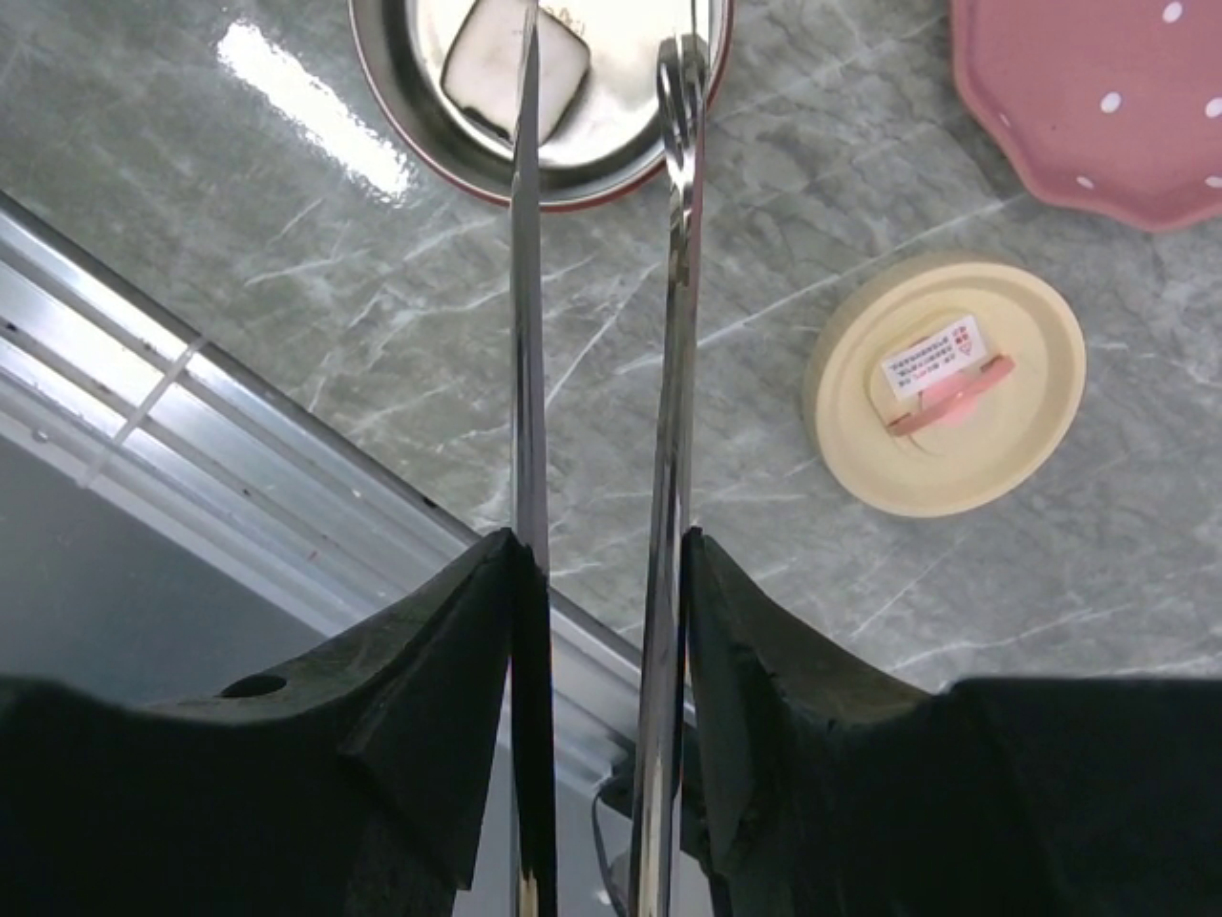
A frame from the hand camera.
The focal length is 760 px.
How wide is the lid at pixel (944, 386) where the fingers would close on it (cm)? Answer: 11.3
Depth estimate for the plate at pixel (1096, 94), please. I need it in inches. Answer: 10.8
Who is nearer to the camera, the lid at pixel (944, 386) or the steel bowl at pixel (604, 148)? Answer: steel bowl
